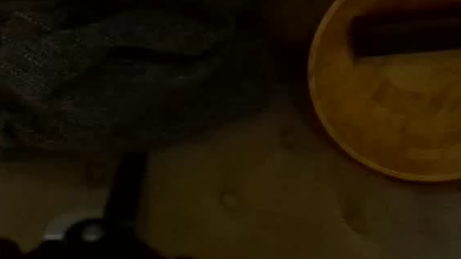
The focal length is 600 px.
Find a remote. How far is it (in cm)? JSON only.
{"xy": [418, 32], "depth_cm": 75.2}
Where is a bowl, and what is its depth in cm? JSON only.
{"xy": [424, 118], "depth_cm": 80.9}
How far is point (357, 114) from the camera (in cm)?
80.3
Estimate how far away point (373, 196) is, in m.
0.754
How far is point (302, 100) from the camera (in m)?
0.822
